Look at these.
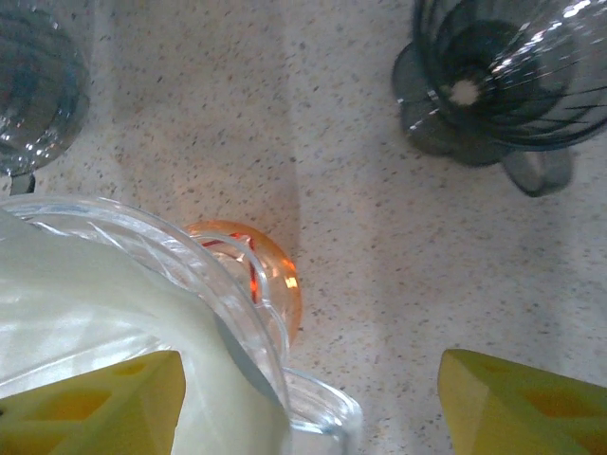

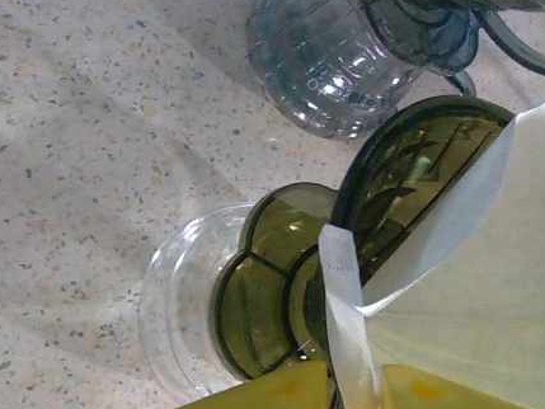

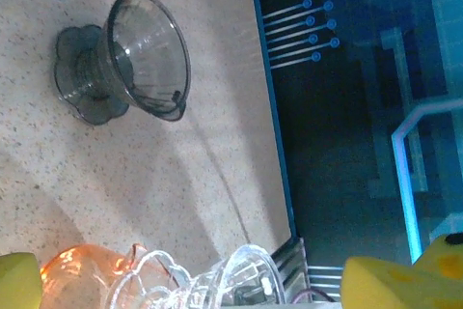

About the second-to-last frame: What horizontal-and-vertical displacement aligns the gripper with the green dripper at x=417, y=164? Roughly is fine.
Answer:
17 millimetres right, 20 millimetres up
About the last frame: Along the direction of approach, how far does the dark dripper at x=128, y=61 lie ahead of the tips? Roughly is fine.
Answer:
284 millimetres
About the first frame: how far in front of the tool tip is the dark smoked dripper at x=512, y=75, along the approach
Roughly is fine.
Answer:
162 millimetres
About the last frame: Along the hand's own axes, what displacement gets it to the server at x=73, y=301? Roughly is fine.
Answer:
95 millimetres left, 187 millimetres down, 142 millimetres forward
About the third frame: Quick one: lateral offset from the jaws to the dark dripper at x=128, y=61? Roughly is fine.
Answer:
59 millimetres left
